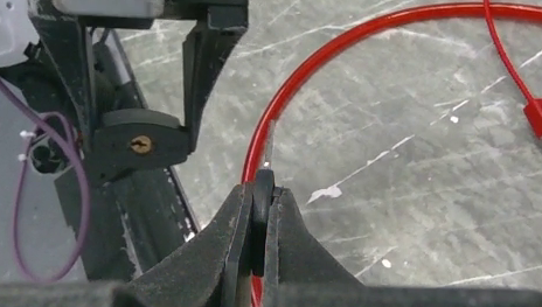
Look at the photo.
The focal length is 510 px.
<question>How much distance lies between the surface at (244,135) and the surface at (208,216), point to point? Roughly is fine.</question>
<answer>9 centimeters</answer>
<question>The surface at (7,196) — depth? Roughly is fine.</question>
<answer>60 centimeters</answer>
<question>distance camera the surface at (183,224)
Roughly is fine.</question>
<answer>50 centimeters</answer>
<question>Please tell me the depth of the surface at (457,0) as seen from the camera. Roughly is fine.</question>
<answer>50 centimeters</answer>
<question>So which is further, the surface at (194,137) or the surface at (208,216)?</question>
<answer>the surface at (208,216)</answer>
